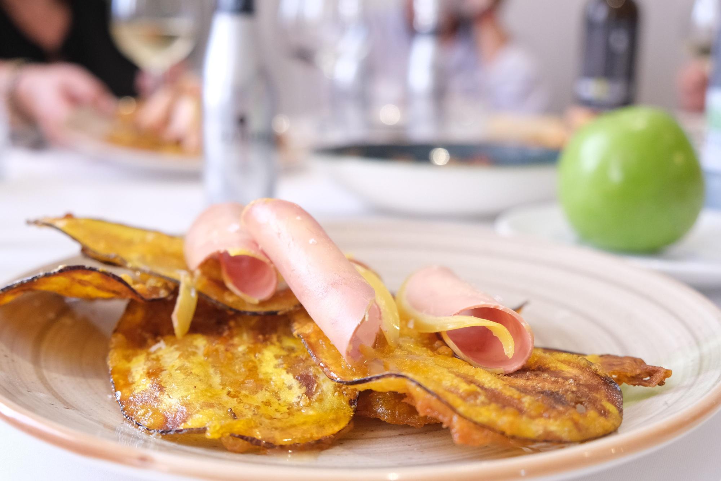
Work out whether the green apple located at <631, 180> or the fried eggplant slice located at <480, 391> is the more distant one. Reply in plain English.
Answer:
The green apple, it's more distant.
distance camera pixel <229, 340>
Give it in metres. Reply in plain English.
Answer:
The depth is 0.371 metres.
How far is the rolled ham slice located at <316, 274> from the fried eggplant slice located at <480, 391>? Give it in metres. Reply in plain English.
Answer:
Somewhere around 0.077 metres.
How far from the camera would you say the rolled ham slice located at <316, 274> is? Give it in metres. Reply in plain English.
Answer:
Roughly 0.362 metres.
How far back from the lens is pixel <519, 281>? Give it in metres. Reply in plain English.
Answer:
Its depth is about 0.443 metres.
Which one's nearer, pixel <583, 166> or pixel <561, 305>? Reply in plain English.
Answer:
Looks like pixel <561, 305>.
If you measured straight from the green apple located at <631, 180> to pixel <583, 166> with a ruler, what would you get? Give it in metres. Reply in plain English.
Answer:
Roughly 0.031 metres in a straight line.
